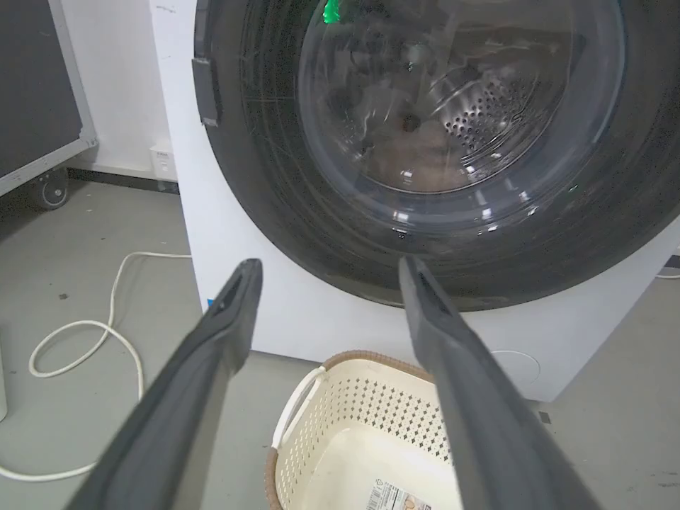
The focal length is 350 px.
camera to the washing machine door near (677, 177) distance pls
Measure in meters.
approximately 0.300 meters
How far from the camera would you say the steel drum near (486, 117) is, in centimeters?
approximately 37.7 centimeters
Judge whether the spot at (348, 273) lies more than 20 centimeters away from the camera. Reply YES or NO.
YES
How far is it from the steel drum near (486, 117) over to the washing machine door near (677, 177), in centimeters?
approximately 18.2 centimeters
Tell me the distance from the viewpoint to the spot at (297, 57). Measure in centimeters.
approximately 34.2 centimeters
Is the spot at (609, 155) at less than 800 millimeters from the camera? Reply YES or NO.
YES
